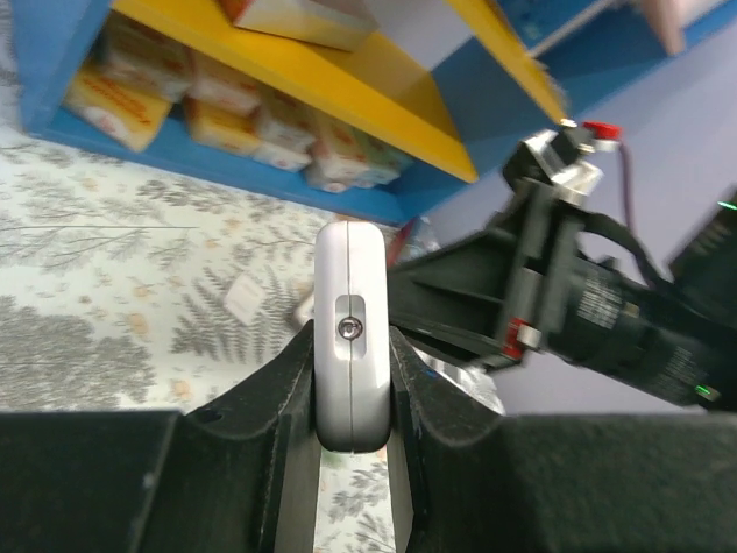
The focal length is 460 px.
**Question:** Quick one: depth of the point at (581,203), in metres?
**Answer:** 0.241 m.

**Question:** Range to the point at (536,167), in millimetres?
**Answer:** 289 mm.

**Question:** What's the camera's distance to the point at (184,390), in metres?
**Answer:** 0.336 m.

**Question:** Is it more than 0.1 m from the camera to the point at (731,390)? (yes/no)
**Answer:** Yes.

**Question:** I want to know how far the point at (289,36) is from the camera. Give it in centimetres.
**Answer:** 38.9 cm.

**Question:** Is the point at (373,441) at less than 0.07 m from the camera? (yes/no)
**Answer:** No.

